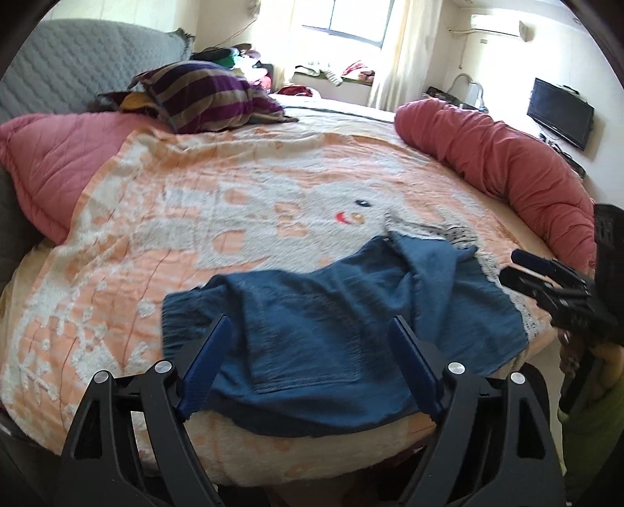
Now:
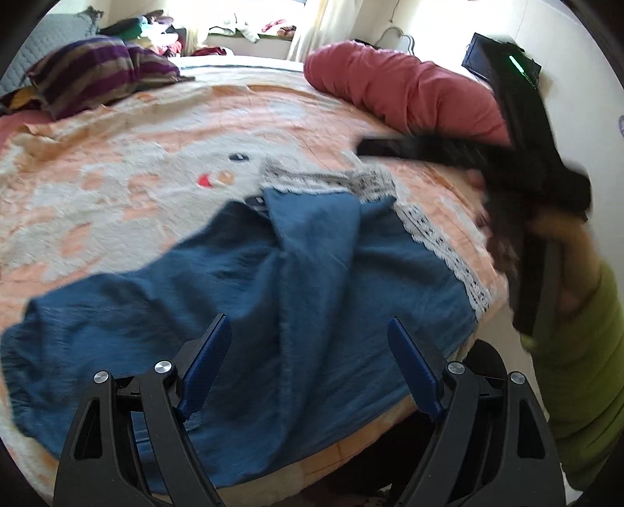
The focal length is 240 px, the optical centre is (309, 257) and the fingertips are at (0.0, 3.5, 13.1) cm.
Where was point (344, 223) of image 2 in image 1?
[447, 262]
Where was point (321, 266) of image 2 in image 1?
[436, 287]
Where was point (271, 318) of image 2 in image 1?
[409, 314]
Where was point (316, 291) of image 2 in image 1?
[434, 301]
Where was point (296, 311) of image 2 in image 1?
[424, 312]
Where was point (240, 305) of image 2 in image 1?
[392, 304]
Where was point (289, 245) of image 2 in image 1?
[418, 271]
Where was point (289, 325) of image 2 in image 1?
[420, 319]
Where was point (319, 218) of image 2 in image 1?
[432, 257]
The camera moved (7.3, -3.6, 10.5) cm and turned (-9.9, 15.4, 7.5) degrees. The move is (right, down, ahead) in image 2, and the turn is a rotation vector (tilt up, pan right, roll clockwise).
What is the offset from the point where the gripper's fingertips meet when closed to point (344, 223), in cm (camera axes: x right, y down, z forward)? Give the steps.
In image 1: (447, 262)
Lens distortion: too large to triangulate
Depth by eye ≈ 24.9 cm
Right of the camera = (x − centre x) × depth / focal length = (344 − 309) × 24.9 / 240 = 3.6 cm
Down from the camera = (y − centre y) × depth / focal length = (223 − 257) × 24.9 / 240 = -3.5 cm
From the fingertips = (right, down, depth) − fingertips = (3.6, -3.5, 24.9) − (0.0, 3.5, 13.1) = (3.6, -7.0, 11.8) cm
Would the fingertips close on that exact spot? no
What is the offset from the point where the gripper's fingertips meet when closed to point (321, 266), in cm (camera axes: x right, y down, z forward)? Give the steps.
In image 1: (436, 287)
Lens distortion: too large to triangulate
Depth by eye ≈ 21.0 cm
Right of the camera = (x − centre x) × depth / focal length = (321 − 309) × 21.0 / 240 = 1.1 cm
Down from the camera = (y − centre y) × depth / focal length = (266 − 257) × 21.0 / 240 = 0.8 cm
From the fingertips = (right, down, depth) − fingertips = (1.1, 0.8, 21.0) − (0.0, 3.5, 13.1) = (1.1, -2.7, 7.9) cm
Would the fingertips close on that exact spot? no
